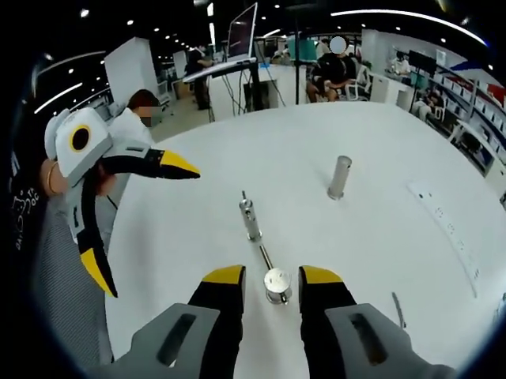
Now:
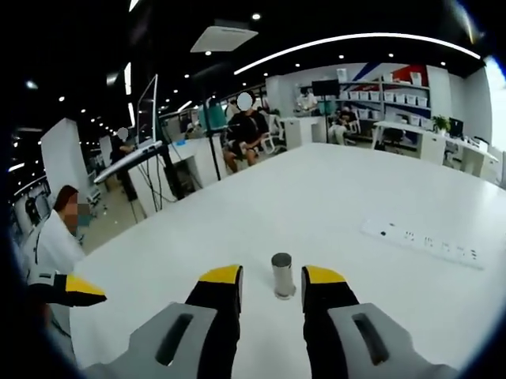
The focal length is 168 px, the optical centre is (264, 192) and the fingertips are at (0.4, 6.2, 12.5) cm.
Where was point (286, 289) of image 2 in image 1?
[339, 189]
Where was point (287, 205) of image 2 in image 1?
[357, 141]
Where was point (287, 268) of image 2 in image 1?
[346, 168]
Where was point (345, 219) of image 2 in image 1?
[398, 171]
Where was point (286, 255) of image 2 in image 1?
[349, 159]
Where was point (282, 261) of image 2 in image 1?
[346, 163]
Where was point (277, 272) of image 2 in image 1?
[337, 169]
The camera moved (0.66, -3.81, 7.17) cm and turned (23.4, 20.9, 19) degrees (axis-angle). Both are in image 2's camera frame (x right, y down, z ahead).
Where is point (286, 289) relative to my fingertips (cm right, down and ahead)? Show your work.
Match in image 1: (339, 189)
Lens distortion: too large to triangulate
Depth by eye ~ 15.6 cm
Right of the camera ~ 2.4 cm
Down from the camera ~ 10.4 cm
Offset = (right, down, depth) - fingertips = (2.4, 10.4, 15.6) - (0.4, 6.2, 12.5) = (2.0, 4.2, 3.1) cm
Between the fingers? no
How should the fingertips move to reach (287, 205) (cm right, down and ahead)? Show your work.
Match in image 1: (357, 141)
Lens distortion: too large to triangulate
Depth by eye ~ 34.8 cm
Right of the camera ~ 4.9 cm
Down from the camera ~ 2.8 cm
Offset = (right, down, depth) - fingertips = (4.9, 2.8, 34.8) - (0.4, 6.2, 12.5) = (4.5, -3.4, 22.3) cm
Between the fingers? no
